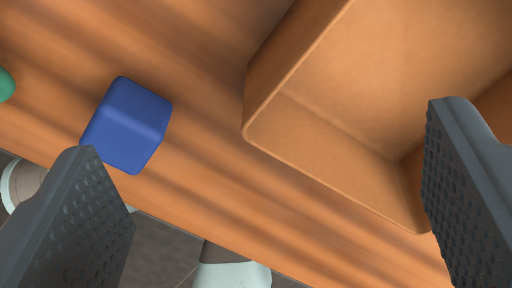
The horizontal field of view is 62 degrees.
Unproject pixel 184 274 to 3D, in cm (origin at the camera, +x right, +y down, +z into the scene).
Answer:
(-29.2, 53.2, 173.8)

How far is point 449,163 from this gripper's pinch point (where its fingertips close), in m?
0.053

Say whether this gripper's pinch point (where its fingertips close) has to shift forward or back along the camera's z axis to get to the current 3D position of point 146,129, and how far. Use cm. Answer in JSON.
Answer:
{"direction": "forward", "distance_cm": 16.7}

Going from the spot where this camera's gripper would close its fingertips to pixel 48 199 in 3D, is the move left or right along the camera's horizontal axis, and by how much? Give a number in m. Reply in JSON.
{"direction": "left", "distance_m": 0.055}

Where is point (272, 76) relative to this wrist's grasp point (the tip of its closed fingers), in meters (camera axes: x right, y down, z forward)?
(0.007, -0.047, 0.113)

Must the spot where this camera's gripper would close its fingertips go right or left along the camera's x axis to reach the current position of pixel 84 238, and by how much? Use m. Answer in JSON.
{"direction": "left", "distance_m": 0.048}

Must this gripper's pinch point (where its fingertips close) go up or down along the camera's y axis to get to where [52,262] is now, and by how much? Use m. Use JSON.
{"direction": "down", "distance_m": 0.020}

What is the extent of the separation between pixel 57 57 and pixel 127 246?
9.08 inches

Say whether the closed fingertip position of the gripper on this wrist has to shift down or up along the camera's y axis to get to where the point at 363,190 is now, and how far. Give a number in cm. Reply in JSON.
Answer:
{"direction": "down", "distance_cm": 2.4}

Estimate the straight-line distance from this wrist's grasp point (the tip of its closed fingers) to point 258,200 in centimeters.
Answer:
27.9

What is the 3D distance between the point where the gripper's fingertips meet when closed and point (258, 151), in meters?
0.238

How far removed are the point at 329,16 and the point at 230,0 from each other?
3.90 inches

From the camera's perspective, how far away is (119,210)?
137 millimetres

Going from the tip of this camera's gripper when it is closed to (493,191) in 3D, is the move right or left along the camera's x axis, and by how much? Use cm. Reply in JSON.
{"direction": "right", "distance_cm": 4.5}

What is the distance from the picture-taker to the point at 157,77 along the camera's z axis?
12.84 inches

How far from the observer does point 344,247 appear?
446 mm

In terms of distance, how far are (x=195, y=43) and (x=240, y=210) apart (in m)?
0.177

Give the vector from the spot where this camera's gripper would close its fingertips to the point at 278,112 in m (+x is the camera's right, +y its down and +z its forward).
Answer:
(0.014, -0.030, 0.168)

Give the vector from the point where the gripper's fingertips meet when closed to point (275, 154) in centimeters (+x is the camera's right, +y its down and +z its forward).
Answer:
(1.0, -0.2, 13.0)

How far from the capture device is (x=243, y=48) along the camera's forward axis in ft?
1.014
